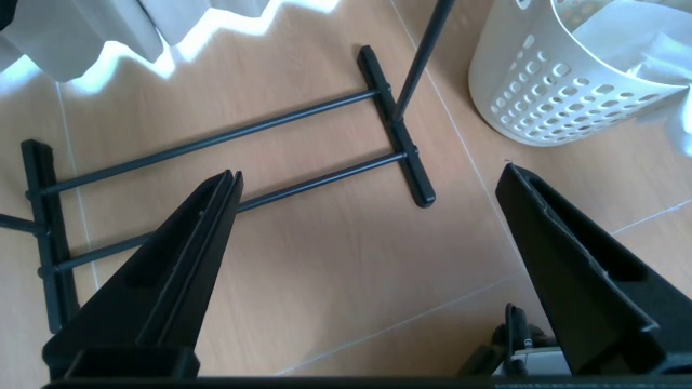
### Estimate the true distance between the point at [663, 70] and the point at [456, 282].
0.475m

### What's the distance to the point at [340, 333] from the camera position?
0.679m

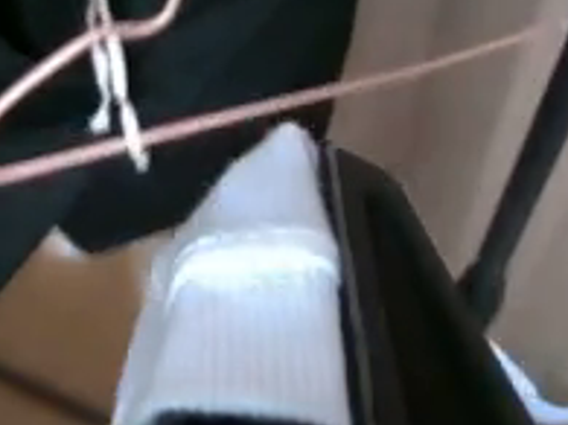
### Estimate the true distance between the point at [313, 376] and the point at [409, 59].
0.969m

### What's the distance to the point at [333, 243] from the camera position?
0.113m

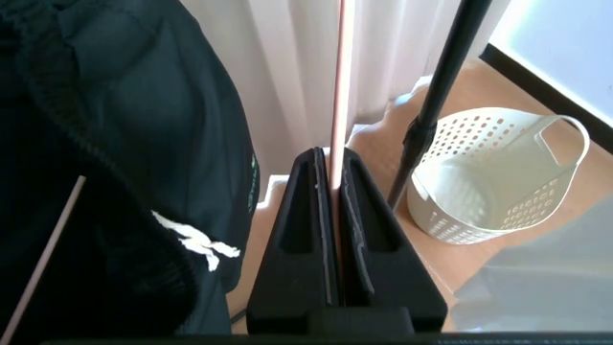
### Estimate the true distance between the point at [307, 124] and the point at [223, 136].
0.720m

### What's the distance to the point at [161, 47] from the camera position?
0.234m

